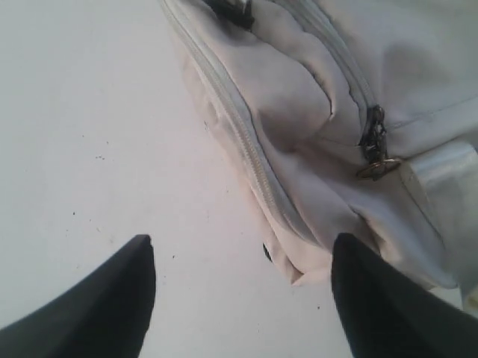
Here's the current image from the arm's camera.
Question: Forward distance along the gripper's pointing direction, fingertips to the pale strap?
(a) 0.087 m
(b) 0.141 m
Answer: (a)

Question: Relative to where the hand is now, is the pale strap left or right?
(a) right
(b) left
Answer: (a)

